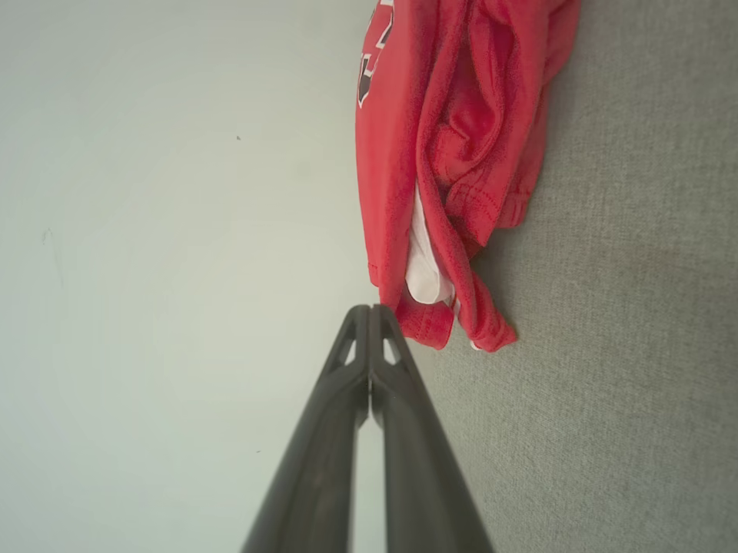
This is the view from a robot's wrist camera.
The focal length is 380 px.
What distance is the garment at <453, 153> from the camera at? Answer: about 17.4 cm
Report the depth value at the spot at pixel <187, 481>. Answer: about 70.4 cm
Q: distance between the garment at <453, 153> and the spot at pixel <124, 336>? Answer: about 63.4 cm
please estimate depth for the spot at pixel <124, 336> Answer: about 61.4 cm
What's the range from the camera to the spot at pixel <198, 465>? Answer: about 69.7 cm
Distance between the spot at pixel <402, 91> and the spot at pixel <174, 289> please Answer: about 54.3 cm
